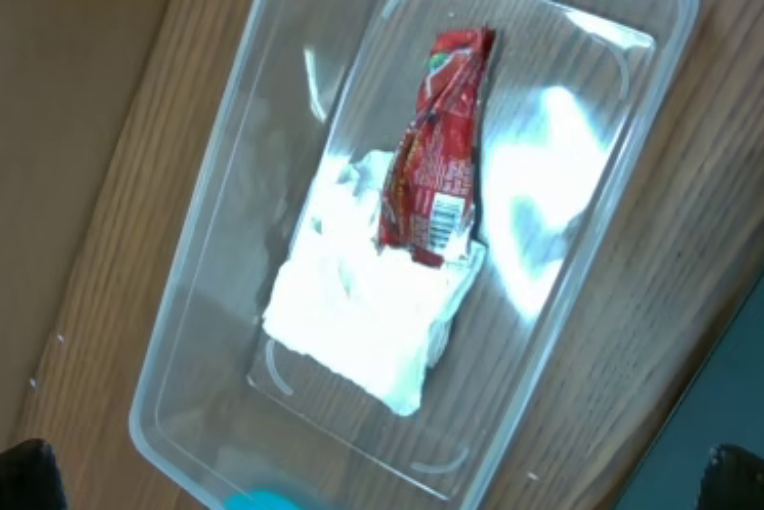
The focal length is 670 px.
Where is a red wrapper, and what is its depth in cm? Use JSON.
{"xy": [427, 220], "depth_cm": 35.7}
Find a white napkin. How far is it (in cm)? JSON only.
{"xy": [363, 306], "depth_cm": 38.9}
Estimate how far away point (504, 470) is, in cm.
39.0
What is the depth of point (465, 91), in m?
0.359
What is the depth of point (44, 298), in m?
0.500
